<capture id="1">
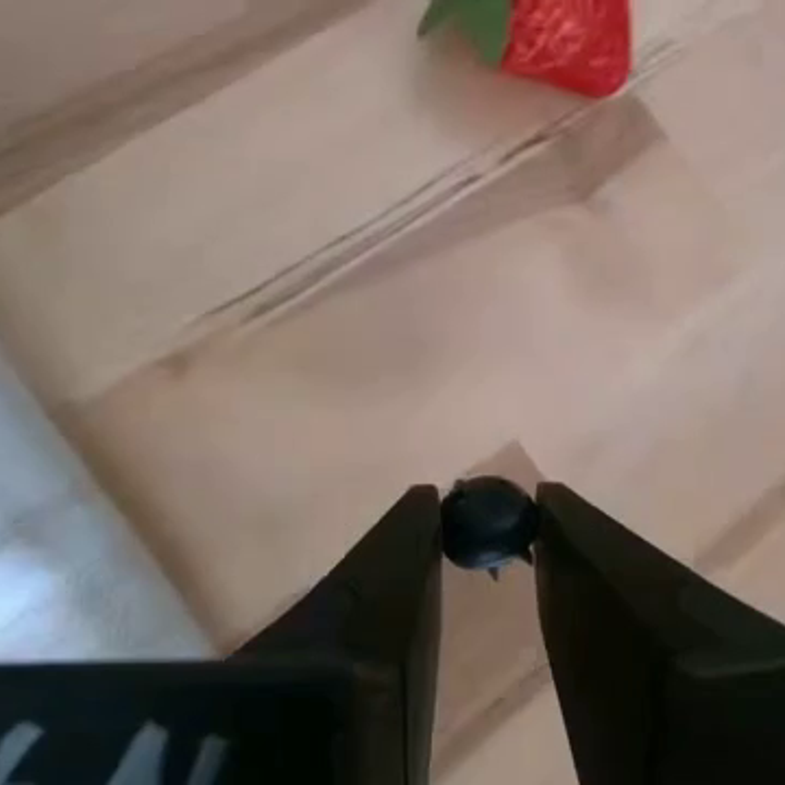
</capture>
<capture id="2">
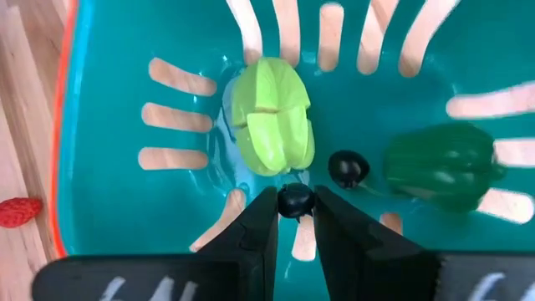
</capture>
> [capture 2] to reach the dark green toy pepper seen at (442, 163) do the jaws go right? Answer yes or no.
Yes
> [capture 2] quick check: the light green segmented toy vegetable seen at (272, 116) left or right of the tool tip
Relative to my fingers, the light green segmented toy vegetable seen at (272, 116) is on my left.
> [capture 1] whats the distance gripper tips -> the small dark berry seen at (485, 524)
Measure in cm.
The gap between the jaw tips and the small dark berry seen at (485, 524) is about 0.6 centimeters.
